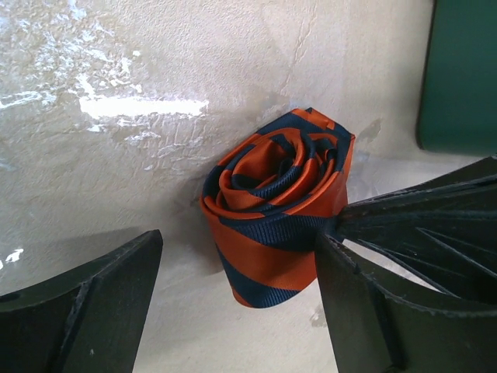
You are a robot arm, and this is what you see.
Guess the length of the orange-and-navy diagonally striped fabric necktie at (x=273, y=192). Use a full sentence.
In the real world, the longest dimension of the orange-and-navy diagonally striped fabric necktie at (x=273, y=192) is about 0.120 m.
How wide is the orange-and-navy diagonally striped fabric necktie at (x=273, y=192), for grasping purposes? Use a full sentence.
The orange-and-navy diagonally striped fabric necktie at (x=273, y=192) measures 0.064 m across.
